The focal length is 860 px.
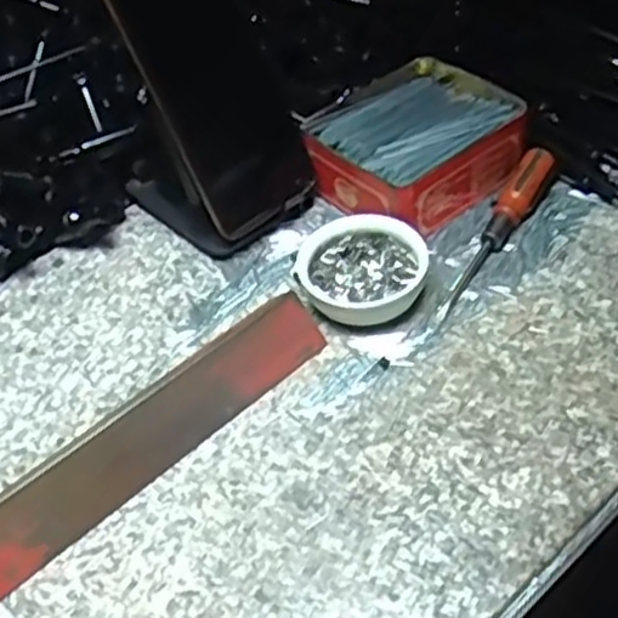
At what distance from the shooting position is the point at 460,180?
0.53 m

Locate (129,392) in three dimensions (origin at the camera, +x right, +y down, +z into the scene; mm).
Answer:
(-97, 45, 469)

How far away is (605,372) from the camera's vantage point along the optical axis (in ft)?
1.45

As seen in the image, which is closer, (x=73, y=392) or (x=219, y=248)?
(x=73, y=392)

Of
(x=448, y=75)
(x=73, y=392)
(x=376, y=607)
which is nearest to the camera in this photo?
(x=376, y=607)

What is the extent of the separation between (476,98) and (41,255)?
0.31 meters

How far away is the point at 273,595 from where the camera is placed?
379 mm

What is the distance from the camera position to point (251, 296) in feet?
1.67

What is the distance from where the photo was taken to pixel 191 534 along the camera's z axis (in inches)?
15.88

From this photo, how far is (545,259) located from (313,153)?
158 mm

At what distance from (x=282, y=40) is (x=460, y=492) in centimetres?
36.0

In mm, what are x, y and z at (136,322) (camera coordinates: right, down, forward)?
(-101, 8, 506)

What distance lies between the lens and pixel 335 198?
55.3 cm

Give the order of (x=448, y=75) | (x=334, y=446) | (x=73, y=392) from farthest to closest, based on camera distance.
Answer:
(x=448, y=75) → (x=73, y=392) → (x=334, y=446)

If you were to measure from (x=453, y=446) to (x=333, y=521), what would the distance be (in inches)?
2.76

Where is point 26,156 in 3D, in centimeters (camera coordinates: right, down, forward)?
(-18.2, -9.9, 55.4)

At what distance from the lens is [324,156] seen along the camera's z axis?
0.53 meters

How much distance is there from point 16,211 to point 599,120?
1.254 ft

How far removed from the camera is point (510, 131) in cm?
53.2

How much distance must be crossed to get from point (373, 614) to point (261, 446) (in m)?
0.10

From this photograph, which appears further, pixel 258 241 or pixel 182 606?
pixel 258 241

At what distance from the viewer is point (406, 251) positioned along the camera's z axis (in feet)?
1.62
